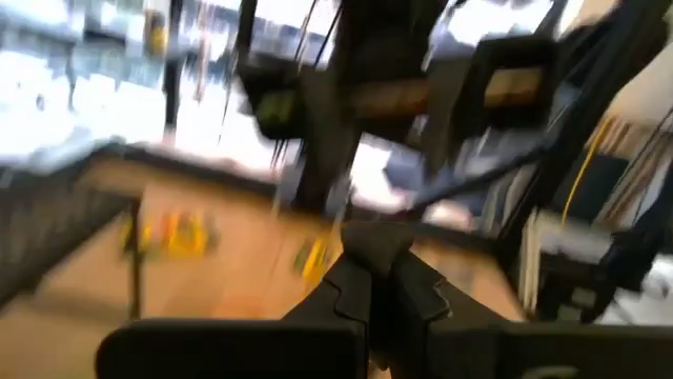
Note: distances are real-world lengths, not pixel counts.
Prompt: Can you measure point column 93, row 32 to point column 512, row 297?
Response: About 82.4 inches.

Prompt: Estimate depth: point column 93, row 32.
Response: About 65.2 inches.

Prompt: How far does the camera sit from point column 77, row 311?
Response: About 13.0 inches.

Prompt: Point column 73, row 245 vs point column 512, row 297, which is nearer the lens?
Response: Point column 73, row 245.

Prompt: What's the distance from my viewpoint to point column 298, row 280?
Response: About 17.7 inches.

